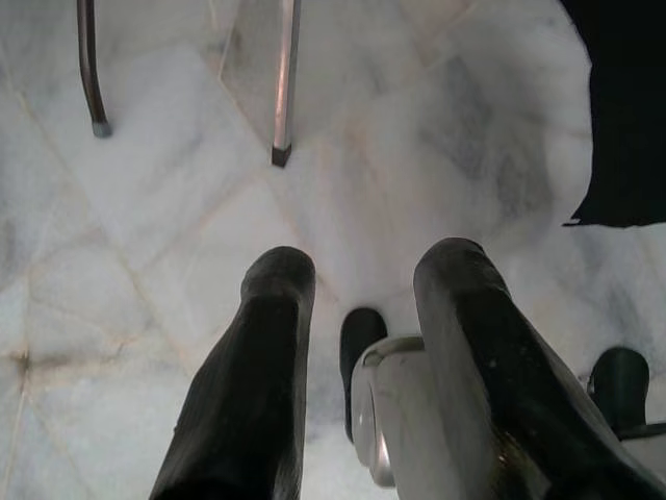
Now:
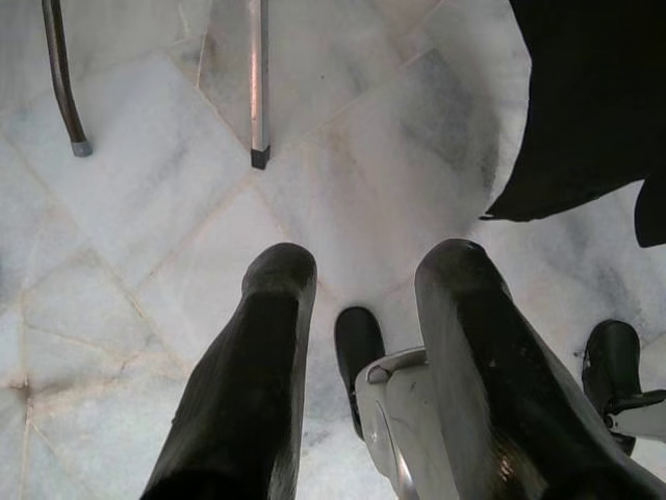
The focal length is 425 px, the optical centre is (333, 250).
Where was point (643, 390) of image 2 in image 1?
[647, 421]
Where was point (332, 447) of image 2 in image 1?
[320, 449]
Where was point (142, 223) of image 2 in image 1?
[152, 207]
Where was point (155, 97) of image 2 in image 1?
[177, 84]
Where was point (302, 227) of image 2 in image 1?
[310, 224]
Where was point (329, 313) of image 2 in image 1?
[331, 312]
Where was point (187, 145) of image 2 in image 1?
[204, 134]
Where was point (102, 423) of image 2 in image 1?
[95, 402]
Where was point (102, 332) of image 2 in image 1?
[103, 312]
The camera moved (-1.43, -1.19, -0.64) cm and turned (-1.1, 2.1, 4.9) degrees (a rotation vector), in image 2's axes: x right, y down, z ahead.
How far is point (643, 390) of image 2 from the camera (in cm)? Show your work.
Match in image 1: (647, 421)
Lens distortion: small
Without the rotation = (647, 421) rotated by (1.1, -2.1, -4.9) degrees = (634, 381)
Disparity in x = 634 - 643 = -9 px, too small to triangulate
Depth by eye ≈ 59.7 cm
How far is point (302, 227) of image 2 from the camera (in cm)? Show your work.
Match in image 1: (310, 224)
Lens distortion: small
Without the rotation = (310, 224) rotated by (1.1, -2.1, -4.9) degrees = (292, 218)
Disparity in x = 292 - 302 = -10 px
Pixels from centre = 292 - 333 = -41 px
Depth = (focal length · move right - pixels from centre · move ahead) / disparity = (425 · (-1.43) - (-41) · (-0.64)) / (-10) = (-607.75 - 26.24) / (-10) = -633.99 / (-10) = 63.4 cm
